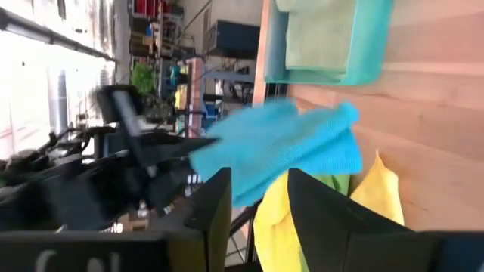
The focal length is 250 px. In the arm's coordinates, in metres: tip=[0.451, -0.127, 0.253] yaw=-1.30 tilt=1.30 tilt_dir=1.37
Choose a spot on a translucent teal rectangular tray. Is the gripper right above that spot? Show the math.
Translucent teal rectangular tray: pixel (363, 45)
Going straight down, the gripper lands: right of the picture
Error right in the picture ~ -0.147 m
Error up in the picture ~ 0.159 m
Picture right, in the arm's axes = (cos(yaw), sin(yaw)) = (cos(-1.30), sin(-1.30)) = (0.267, -0.964)
Picture up, in the arm's axes = (-sin(yaw), cos(yaw)) = (0.964, 0.267)
Move = error right * picture right + error up * picture up = -0.147 * (0.267, -0.964) + 0.159 * (0.964, 0.267) = (0.114, 0.184) m
Goal = tip + move = (0.451, -0.127) + (0.114, 0.184) = (0.565, 0.057) m
Distance to move = sqrt(0.114**2 + 0.184**2) = 0.216 m
Lined up (within 0.02 m)? 0.216 >= 0.02, so no
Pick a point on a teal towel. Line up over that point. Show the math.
Teal towel: pixel (283, 147)
Going straight down, the gripper lands: right of the picture
Error right in the picture ~ -0.081 m
Error up in the picture ~ 0.017 m
Picture right, in the arm's axes = (cos(yaw), sin(yaw)) = (cos(-1.30), sin(-1.30)) = (0.267, -0.964)
Picture up, in the arm's axes = (-sin(yaw), cos(yaw)) = (0.964, 0.267)
Move = error right * picture right + error up * picture up = -0.081 * (0.267, -0.964) + 0.017 * (0.964, 0.267) = (-0.005, 0.083) m
Goal = tip + move = (0.451, -0.127) + (-0.005, 0.083) = (0.446, -0.044) m
Distance to move = sqrt((-0.005)**2 + 0.083**2) = 0.083 m
Lined up before the move (within 0.02 m)? 0.083 >= 0.02, so no
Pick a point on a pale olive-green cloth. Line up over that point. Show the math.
Pale olive-green cloth: pixel (318, 34)
Going straight down, the gripper lands: right of the picture
Error right in the picture ~ -0.253 m
Error up in the picture ~ 0.229 m
Picture right, in the arm's axes = (cos(yaw), sin(yaw)) = (cos(-1.30), sin(-1.30)) = (0.267, -0.964)
Picture up, in the arm's axes = (-sin(yaw), cos(yaw)) = (0.964, 0.267)
Move = error right * picture right + error up * picture up = -0.253 * (0.267, -0.964) + 0.229 * (0.964, 0.267) = (0.153, 0.305) m
Goal = tip + move = (0.451, -0.127) + (0.153, 0.305) = (0.604, 0.178) m
Distance to move = sqrt(0.153**2 + 0.305**2) = 0.341 m
Lined up before the move (within 0.02 m)? 0.341 >= 0.02, so no
